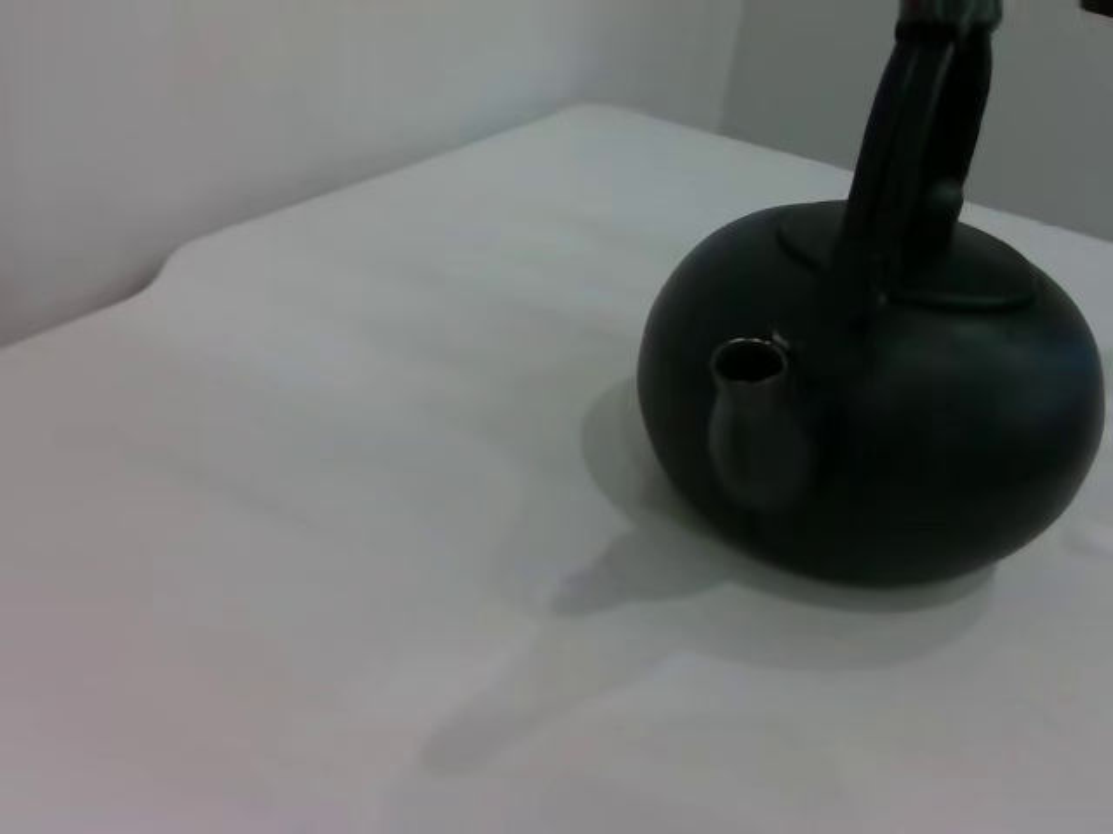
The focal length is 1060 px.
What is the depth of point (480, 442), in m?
0.35
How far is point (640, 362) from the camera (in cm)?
32.1
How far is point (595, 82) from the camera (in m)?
0.71
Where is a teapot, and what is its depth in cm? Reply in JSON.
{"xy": [872, 390], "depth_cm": 26.2}
